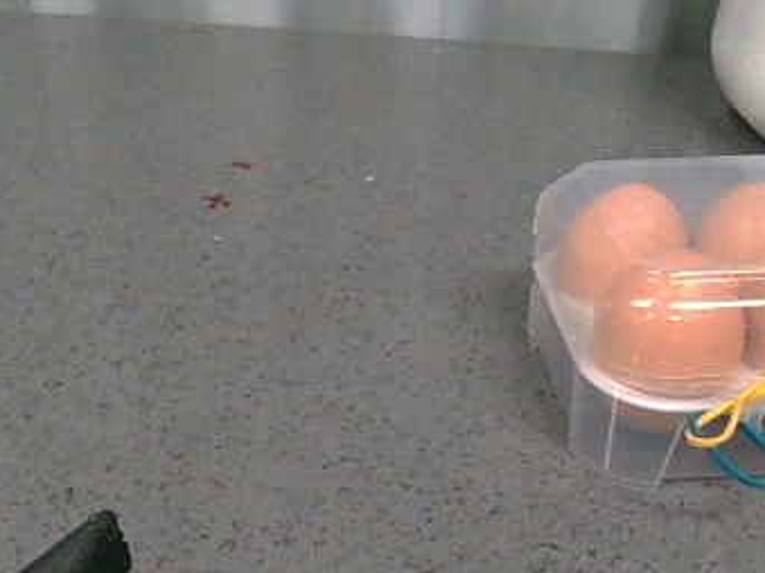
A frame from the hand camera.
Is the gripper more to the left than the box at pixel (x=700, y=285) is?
Yes
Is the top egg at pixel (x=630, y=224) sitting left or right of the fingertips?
The top egg at pixel (x=630, y=224)? right.
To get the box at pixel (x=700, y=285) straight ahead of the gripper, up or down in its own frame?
Go down.
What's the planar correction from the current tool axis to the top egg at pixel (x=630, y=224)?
You'd move 6.1 cm right and 3.7 cm down.
